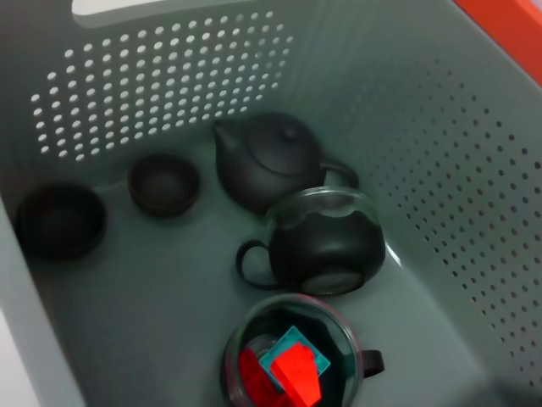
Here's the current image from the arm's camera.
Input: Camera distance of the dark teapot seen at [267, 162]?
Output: About 34.9 cm.
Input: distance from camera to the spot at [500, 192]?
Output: About 30.4 cm.
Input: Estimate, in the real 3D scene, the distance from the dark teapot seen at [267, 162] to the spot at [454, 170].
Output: About 12.1 cm.
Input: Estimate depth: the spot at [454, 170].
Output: About 32.6 cm.
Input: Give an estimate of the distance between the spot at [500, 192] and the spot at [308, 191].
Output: About 11.4 cm.
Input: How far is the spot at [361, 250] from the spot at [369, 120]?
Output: About 10.6 cm.
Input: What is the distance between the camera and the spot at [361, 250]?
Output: About 31.3 cm.
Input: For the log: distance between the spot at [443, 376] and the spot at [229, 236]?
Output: About 17.6 cm.
